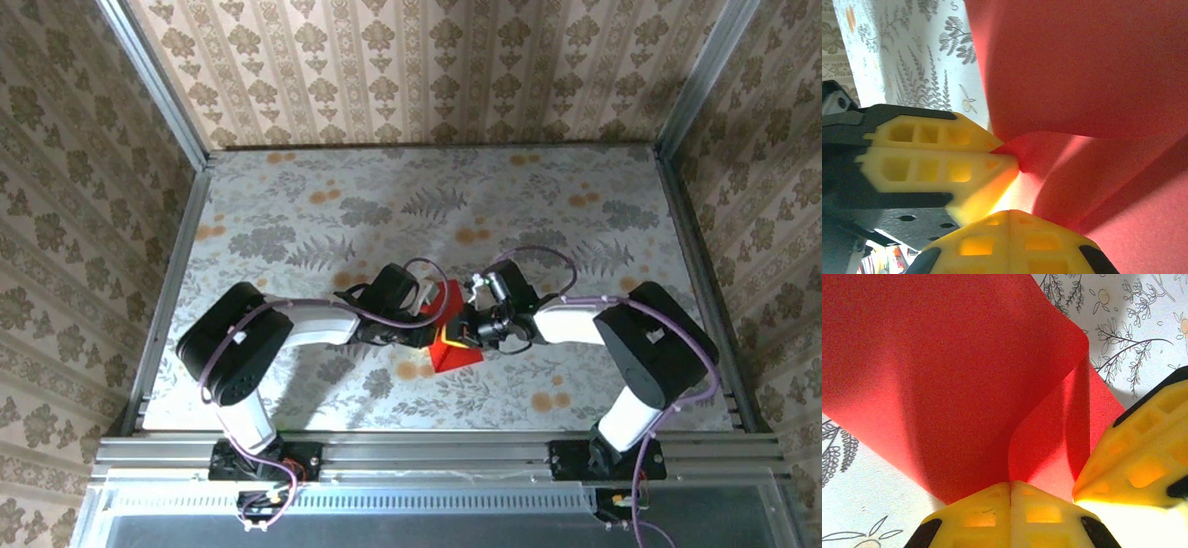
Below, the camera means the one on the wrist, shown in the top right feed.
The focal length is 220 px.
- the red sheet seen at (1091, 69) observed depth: 0.071 m
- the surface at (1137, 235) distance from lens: 0.073 m
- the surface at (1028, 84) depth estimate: 0.093 m
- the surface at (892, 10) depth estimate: 0.195 m
